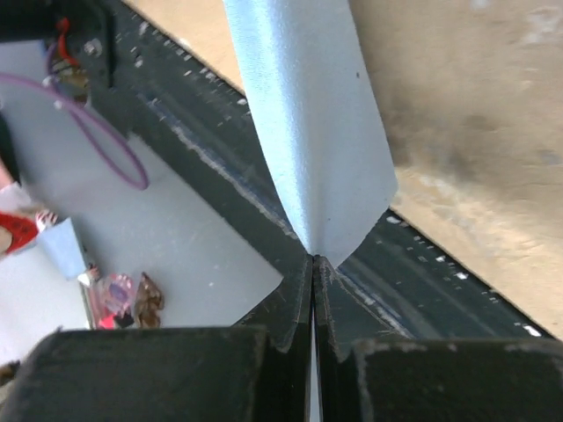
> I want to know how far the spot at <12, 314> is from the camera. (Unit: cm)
Around 216cm.
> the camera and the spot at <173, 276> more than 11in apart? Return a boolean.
true
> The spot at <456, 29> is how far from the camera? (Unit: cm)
It's 15cm away.
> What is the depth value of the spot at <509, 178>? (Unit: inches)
Maybe 6in.
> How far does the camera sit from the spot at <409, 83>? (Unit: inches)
Somewhere near 7in.
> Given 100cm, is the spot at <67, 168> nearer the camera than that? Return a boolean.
true
